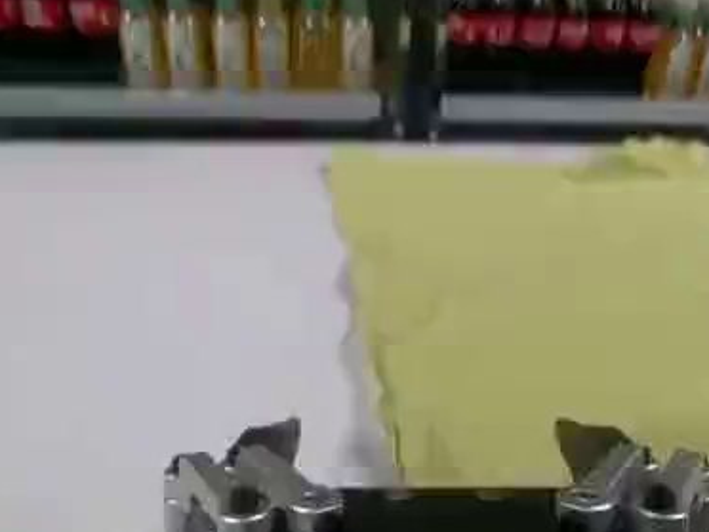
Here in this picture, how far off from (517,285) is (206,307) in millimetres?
190

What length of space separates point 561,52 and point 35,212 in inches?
39.17

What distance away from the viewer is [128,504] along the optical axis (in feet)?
0.772

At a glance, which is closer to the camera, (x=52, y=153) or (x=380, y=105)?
(x=52, y=153)

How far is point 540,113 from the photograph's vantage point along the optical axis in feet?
3.848

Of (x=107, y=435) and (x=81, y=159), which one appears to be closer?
(x=107, y=435)

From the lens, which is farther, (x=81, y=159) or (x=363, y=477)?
(x=81, y=159)

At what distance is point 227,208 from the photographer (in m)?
0.487

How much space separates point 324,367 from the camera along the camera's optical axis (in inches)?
12.33

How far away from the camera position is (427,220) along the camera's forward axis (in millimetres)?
482

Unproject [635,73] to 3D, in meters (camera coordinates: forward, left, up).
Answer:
(1.202, -0.552, 0.377)

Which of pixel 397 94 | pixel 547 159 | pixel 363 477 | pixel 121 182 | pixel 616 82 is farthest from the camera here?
pixel 616 82

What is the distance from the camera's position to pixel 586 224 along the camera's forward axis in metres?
0.487

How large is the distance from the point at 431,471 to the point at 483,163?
1.385ft

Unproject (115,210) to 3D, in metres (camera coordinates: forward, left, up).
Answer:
(0.478, 0.176, 0.041)

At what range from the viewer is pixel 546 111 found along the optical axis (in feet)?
3.845

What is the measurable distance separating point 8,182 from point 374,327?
1.153 feet

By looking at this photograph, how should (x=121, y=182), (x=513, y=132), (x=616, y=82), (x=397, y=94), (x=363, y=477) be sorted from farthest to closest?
(x=513, y=132) > (x=616, y=82) > (x=397, y=94) > (x=121, y=182) > (x=363, y=477)

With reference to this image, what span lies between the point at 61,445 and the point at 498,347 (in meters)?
0.209

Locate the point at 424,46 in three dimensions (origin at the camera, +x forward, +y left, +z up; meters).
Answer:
(1.019, -0.114, 0.355)

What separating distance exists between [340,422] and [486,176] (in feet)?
1.193

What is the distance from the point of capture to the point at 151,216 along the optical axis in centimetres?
47.0

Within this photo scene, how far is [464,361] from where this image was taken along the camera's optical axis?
0.318m
